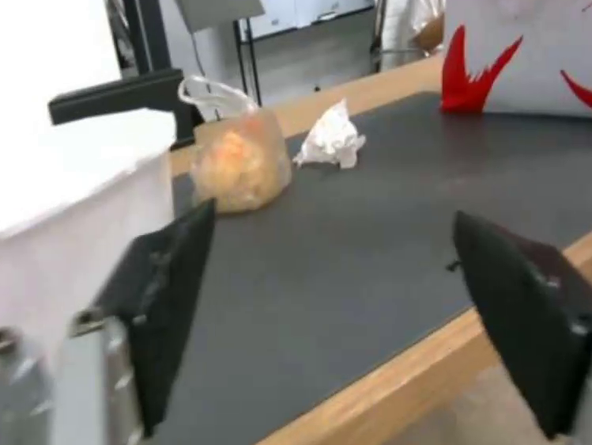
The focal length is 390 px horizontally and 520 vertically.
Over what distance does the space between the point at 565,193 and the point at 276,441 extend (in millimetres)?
266

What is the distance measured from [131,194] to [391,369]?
147mm

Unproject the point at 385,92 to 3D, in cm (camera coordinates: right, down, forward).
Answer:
(16.6, -18.2, 71.3)

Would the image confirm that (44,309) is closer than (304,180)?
Yes

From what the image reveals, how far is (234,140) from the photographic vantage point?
1.245 ft

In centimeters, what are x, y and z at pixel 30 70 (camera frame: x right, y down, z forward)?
(-44.4, -19.1, 64.4)

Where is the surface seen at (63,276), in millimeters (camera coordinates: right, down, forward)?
(-102, 18, 169)

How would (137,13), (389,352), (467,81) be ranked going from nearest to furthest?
(389,352) < (467,81) < (137,13)

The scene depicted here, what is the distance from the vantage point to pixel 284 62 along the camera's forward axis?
120.50 inches

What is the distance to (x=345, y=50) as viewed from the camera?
328.4cm

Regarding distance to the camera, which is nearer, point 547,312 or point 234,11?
point 547,312

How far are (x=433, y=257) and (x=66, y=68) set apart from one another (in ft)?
2.204

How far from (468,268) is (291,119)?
0.568 metres

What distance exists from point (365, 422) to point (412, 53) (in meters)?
2.180

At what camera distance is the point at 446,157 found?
39.8cm

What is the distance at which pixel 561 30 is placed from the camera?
1.233 feet

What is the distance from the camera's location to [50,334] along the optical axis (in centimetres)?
17.1

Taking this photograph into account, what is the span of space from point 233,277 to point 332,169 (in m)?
0.184

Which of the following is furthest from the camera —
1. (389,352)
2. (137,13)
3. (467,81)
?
(137,13)

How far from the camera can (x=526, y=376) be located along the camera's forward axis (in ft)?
0.322

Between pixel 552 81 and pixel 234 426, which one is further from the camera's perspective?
pixel 552 81

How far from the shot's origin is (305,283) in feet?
0.864

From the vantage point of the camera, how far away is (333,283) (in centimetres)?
25.7
